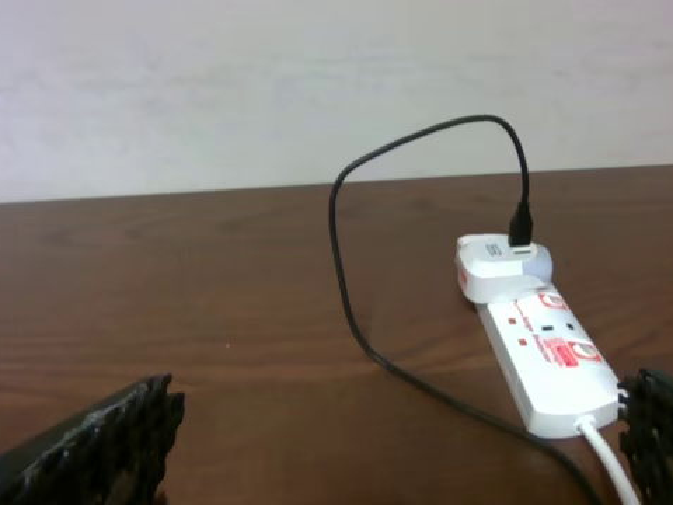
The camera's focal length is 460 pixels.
Q: In which direction and by how much should the end effector translate sideways to align with the white adapter at pixel (504, 264) in cm?
A: 8.3 centimeters right
Q: How far should I advance the hand so its fingertips are level with the white adapter at pixel (504, 264) in cm?
A: About 23.2 centimeters
